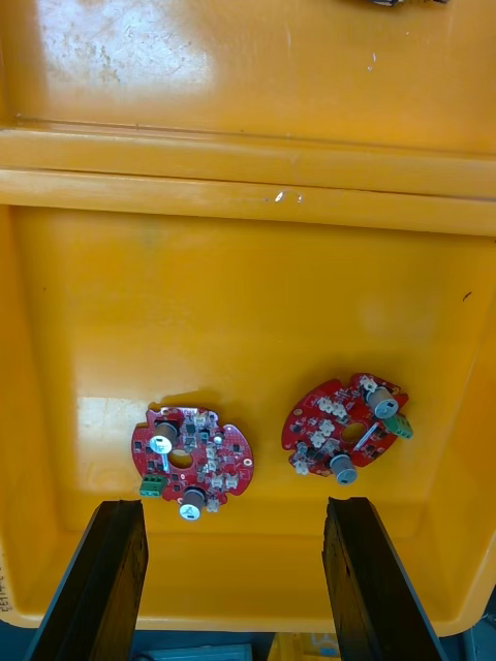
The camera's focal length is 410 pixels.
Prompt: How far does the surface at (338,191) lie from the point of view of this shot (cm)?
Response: About 17.2cm from the camera.

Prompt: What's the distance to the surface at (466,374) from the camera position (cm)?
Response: It's 28.2cm away.

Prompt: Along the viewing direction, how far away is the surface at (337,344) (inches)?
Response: Depth: 10.6in.

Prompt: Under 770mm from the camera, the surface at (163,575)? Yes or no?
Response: yes

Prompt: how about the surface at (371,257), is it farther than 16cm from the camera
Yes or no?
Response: yes

